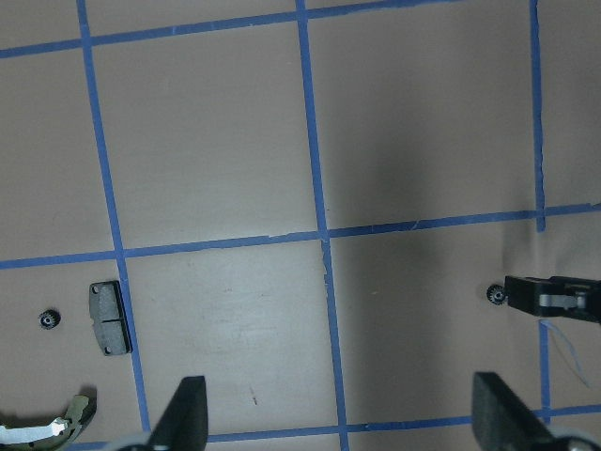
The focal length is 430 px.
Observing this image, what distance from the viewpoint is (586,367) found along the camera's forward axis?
50.6 centimetres

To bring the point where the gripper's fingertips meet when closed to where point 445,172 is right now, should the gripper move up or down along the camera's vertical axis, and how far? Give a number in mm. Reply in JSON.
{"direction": "up", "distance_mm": 117}

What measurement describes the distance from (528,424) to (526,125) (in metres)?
0.436

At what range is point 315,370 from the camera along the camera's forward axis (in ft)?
1.701

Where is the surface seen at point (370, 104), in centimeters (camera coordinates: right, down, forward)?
(7.2, -13.2, 47.7)

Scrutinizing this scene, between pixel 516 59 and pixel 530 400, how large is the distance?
0.391 meters

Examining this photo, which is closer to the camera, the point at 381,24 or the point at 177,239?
the point at 381,24

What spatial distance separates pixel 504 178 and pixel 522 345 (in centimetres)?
19.6

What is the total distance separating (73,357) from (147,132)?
0.288 m

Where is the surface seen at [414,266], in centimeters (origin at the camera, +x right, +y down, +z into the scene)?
(12.6, 4.8, 49.8)

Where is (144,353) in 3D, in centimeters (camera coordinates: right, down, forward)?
(-19.4, 15.6, 52.4)

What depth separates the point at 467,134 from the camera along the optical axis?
47.7 centimetres

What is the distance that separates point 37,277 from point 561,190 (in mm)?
612

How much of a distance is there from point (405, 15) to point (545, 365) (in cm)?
42.7

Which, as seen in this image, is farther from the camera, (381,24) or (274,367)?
(274,367)

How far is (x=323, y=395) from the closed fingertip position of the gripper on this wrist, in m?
0.390

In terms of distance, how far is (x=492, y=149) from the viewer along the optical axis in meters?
0.478

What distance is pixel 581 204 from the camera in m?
0.482

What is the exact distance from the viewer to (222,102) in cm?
48.2

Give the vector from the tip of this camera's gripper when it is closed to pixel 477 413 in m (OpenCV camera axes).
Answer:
(0.044, 0.003, -0.019)

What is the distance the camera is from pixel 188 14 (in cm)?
47.1

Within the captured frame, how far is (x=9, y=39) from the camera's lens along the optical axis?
48.2 centimetres

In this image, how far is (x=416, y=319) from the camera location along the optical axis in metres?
0.506

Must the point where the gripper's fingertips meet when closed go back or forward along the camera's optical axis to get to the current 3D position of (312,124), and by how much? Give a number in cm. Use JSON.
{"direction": "forward", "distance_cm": 32.1}

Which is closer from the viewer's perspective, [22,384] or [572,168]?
[572,168]
